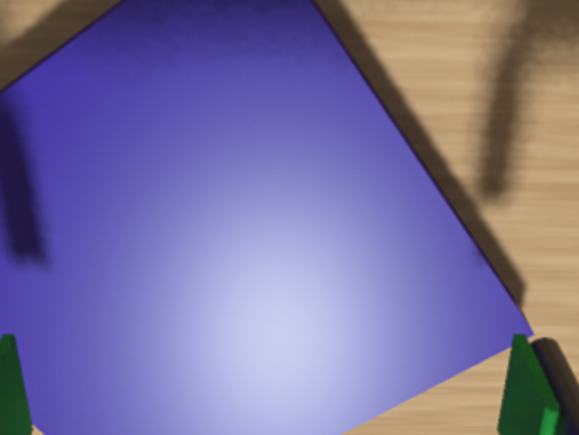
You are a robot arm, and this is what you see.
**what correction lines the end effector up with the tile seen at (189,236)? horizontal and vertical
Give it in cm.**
left by 1.3, then up by 1.3

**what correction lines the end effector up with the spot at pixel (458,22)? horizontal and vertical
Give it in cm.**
right by 3.0, then up by 4.7

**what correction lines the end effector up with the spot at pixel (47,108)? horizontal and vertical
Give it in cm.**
left by 3.3, then up by 3.6

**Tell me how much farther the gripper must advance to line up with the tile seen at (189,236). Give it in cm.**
2.1

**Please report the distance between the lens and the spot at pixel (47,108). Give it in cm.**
11.6

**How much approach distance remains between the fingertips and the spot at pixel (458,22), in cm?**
2.9

